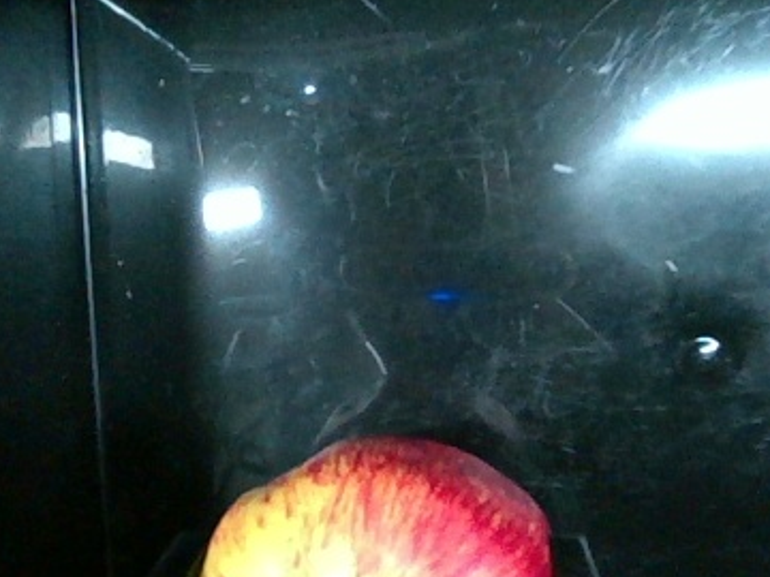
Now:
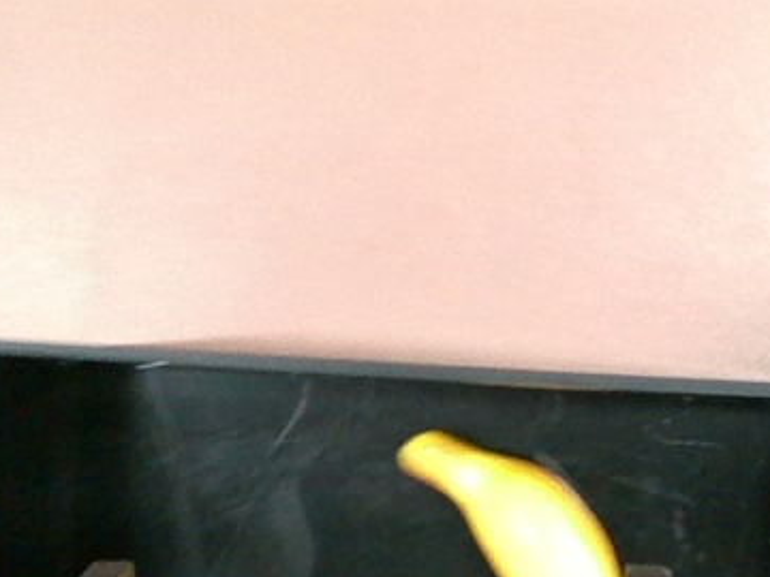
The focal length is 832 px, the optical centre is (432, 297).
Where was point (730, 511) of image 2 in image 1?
out of view
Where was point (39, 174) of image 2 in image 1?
out of view
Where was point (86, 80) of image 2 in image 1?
out of view
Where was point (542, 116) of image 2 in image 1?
out of view
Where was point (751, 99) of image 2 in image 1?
out of view
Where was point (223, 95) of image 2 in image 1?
out of view
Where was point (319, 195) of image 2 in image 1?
out of view
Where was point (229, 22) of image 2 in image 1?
out of view
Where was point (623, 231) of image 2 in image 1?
out of view
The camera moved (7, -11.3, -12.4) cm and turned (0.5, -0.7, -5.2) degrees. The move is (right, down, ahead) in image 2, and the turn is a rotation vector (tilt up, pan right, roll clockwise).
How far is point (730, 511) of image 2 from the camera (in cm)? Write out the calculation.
In image 1: out of view, so can't triangulate
Depth by eye ≈ 31.2 cm
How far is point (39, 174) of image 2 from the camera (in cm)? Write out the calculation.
In image 1: out of view, so can't triangulate
Depth by eye ≈ 33.2 cm
